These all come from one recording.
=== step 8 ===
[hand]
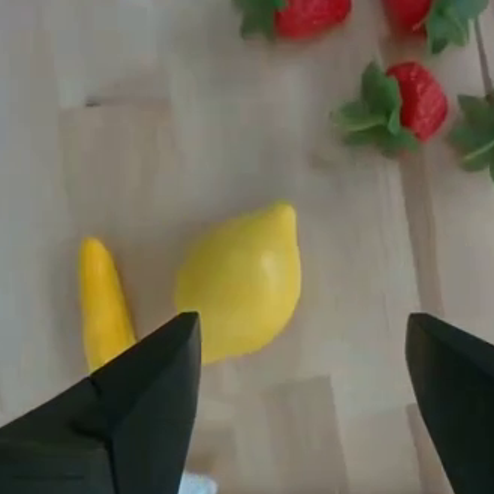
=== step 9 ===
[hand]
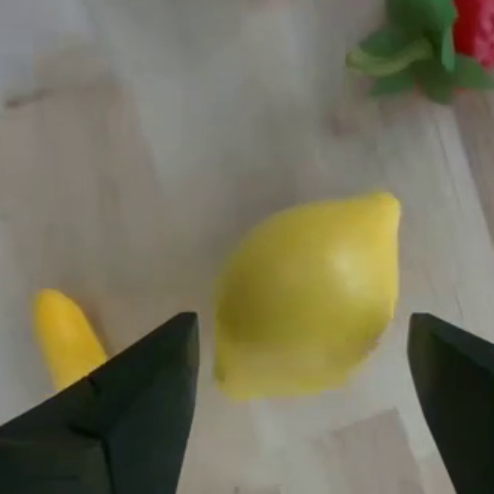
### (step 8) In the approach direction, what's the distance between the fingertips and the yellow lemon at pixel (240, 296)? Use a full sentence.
Along where the gripper points, the separation between its tips and the yellow lemon at pixel (240, 296) is 1.9in.

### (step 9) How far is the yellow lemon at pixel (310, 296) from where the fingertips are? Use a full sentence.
The gap between the jaw tips and the yellow lemon at pixel (310, 296) is about 0.4in.

